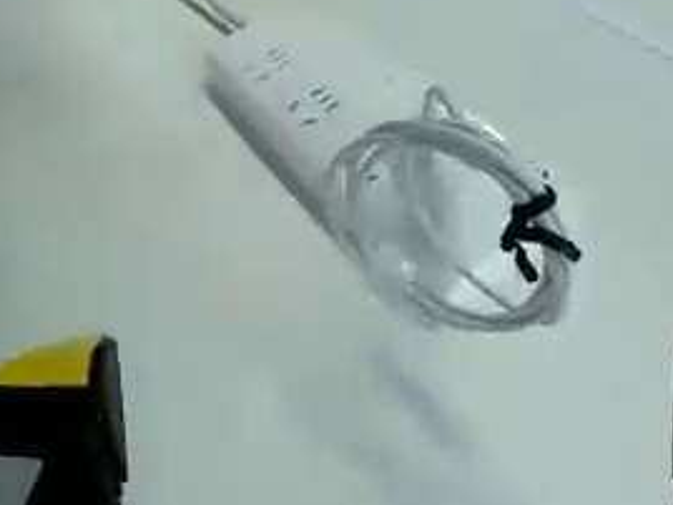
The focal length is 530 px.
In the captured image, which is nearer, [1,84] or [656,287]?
[656,287]

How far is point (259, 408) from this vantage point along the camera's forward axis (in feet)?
0.62

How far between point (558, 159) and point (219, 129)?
189 mm

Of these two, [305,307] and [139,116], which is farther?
[139,116]

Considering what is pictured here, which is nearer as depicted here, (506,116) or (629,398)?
(629,398)

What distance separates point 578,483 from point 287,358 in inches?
4.67

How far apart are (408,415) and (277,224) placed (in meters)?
0.10

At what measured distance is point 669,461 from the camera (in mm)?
169

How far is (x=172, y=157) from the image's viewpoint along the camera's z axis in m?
0.27

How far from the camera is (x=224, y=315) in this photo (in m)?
0.21

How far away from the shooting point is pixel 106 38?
0.34 metres

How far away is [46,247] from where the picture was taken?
0.745 feet

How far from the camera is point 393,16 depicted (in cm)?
36.5

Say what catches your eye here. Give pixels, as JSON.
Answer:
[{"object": "cable coil", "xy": [448, 224]}]

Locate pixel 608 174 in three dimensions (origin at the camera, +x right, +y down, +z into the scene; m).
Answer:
(0.151, -0.038, 0.265)

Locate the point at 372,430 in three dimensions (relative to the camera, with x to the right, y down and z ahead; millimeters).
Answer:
(11, 65, 186)

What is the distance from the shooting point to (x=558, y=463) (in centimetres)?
17.4

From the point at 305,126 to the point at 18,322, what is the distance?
0.537 feet
